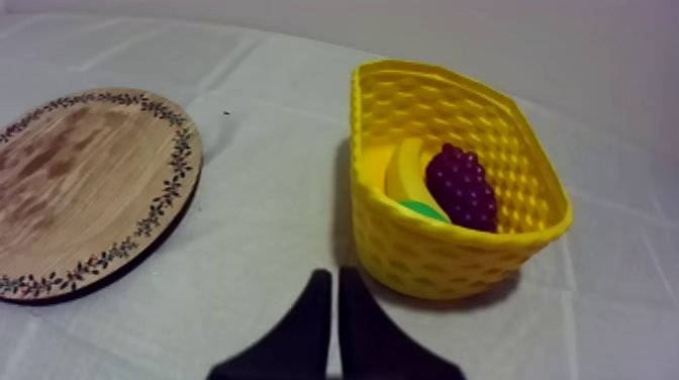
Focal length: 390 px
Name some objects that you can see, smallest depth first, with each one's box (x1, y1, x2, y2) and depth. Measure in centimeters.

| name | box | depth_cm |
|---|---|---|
| yellow basket | [351, 61, 572, 299] | 25.7 |
| green plastic fruit | [400, 201, 449, 223] | 32.7 |
| round wooden board | [0, 88, 202, 300] | 33.1 |
| purple grape bunch | [425, 144, 497, 232] | 36.1 |
| yellow banana | [385, 138, 448, 220] | 36.1 |

